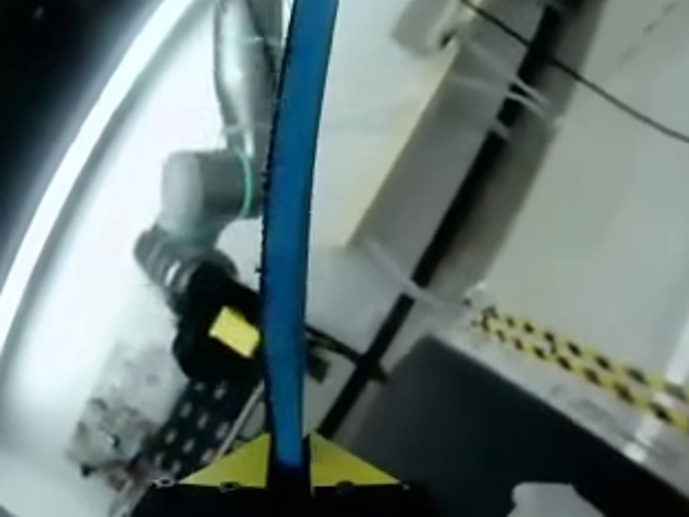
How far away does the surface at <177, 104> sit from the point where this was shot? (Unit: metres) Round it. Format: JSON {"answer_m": 2.97}
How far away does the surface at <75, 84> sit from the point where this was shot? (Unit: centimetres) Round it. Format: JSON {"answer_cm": 259}
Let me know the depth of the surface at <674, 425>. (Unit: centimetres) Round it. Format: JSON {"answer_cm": 93}
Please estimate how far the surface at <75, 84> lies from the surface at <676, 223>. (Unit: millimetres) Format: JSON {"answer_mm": 3373}
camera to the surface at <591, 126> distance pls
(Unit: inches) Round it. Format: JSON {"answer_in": 85}
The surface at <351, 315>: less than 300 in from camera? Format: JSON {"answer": true}
